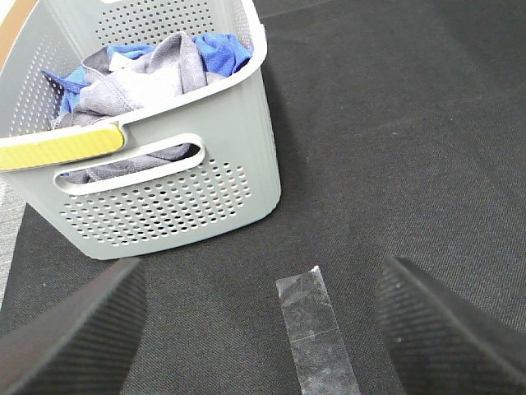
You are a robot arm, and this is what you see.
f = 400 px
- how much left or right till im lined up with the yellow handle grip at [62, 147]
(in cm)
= left 14
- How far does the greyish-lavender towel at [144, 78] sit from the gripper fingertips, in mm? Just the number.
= 373
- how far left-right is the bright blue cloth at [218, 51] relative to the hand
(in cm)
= left 5
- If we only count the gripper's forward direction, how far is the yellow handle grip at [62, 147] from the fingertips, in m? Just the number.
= 0.18
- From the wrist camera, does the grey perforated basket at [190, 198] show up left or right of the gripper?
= left
